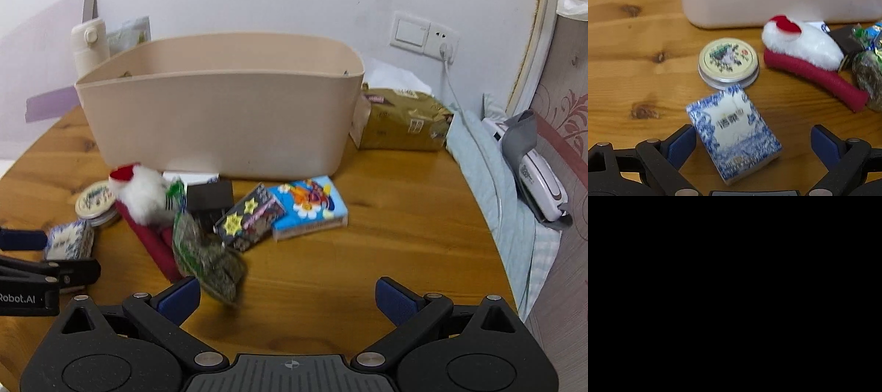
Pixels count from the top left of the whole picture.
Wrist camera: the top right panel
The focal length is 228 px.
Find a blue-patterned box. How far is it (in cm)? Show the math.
Position in the image: (734, 133)
Edge pixels: (704, 147), (761, 116)
Apparent size = √((761 - 704)² + (147 - 116)²) = 65 px
Actual size ≈ 4.6 cm
Distance = focal length × actual size / apparent size = 228 × 4.6 / 65 = 16.1 cm
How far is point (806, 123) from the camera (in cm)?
18.6
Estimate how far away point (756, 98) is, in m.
0.197
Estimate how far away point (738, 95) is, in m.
0.171
